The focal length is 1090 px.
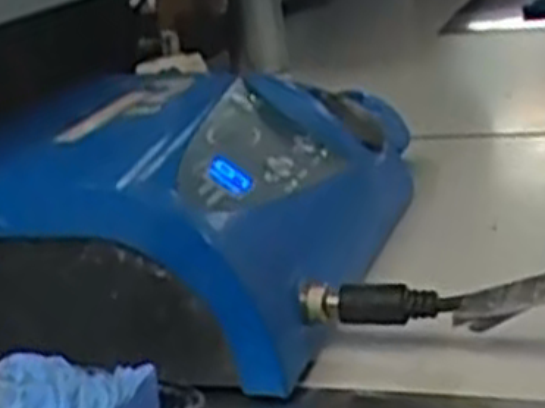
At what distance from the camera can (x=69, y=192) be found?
37.7 centimetres

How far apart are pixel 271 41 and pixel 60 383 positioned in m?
0.638

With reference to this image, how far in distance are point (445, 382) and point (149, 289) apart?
0.106 metres

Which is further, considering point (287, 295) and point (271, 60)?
point (271, 60)

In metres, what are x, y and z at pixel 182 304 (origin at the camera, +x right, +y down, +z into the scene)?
(-0.031, 0.034, 0.373)

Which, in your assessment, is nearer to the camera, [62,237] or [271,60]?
[62,237]

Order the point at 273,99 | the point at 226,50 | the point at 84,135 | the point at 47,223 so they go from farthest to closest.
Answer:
the point at 226,50
the point at 273,99
the point at 84,135
the point at 47,223

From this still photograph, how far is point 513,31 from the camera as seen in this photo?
1003 millimetres

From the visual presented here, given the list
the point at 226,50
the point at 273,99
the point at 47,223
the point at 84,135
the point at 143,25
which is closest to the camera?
the point at 47,223

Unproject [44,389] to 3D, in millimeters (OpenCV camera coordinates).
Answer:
(-67, 54, 320)

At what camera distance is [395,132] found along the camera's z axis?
570 millimetres

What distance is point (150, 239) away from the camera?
1.188ft

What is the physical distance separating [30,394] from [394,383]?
125 mm

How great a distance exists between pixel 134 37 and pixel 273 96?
0.274 m

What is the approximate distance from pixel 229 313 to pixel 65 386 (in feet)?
0.217

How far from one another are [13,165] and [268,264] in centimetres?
10.6

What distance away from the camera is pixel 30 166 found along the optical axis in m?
0.407

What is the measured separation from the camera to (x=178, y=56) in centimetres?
73.1

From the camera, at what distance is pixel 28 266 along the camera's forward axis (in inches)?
15.28

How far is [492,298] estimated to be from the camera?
36.4 centimetres

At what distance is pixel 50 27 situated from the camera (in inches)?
30.36

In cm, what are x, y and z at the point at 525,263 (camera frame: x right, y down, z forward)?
(18.7, 4.4, 80.2)

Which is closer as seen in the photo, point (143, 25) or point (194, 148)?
point (194, 148)
